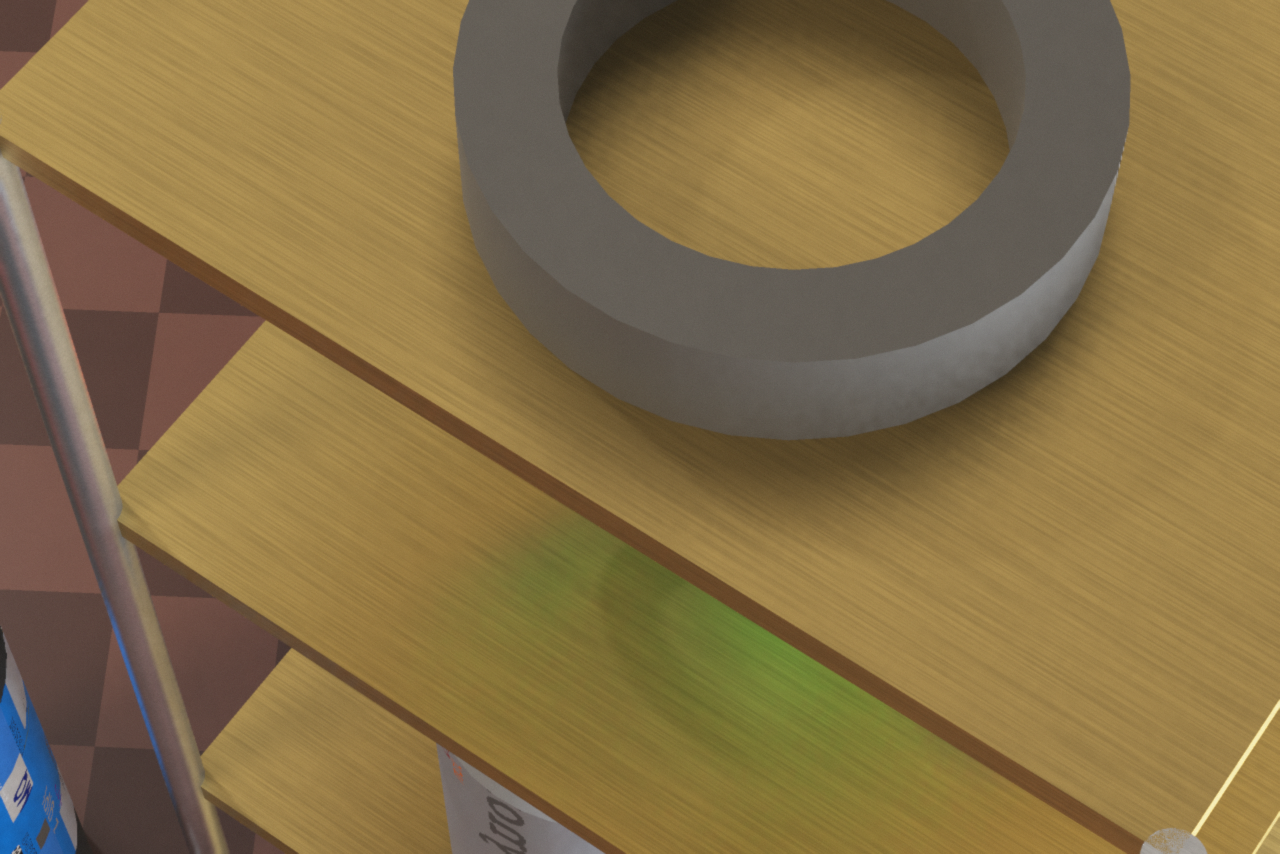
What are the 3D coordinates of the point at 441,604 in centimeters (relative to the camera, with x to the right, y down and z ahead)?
(-4.1, 3.6, 63.9)

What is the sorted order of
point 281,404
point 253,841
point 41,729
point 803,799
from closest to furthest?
point 803,799 < point 281,404 < point 41,729 < point 253,841

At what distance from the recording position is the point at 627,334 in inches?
19.03

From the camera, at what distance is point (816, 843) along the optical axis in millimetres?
612

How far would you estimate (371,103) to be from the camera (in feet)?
1.744

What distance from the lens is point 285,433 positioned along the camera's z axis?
65.9 cm

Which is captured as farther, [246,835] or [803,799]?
[246,835]

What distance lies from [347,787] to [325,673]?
3.2 cm

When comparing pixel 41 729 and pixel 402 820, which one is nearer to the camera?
pixel 402 820

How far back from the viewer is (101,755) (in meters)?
0.933

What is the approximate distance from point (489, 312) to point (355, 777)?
0.284 m

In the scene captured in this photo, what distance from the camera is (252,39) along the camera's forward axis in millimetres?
538

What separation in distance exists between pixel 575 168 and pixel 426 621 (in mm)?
166

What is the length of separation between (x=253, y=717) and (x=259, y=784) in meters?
0.018

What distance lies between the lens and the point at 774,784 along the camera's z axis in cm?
61.9

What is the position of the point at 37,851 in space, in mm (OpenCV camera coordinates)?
(-162, 114, 838)

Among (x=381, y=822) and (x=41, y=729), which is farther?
(x=41, y=729)

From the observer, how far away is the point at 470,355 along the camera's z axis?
50.6 cm

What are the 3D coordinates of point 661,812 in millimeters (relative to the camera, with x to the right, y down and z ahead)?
(4, 76, 616)

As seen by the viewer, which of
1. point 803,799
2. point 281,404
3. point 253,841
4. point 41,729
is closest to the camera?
point 803,799

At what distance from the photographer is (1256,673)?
47.7 cm

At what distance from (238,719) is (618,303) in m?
0.324

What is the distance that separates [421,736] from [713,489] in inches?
11.71
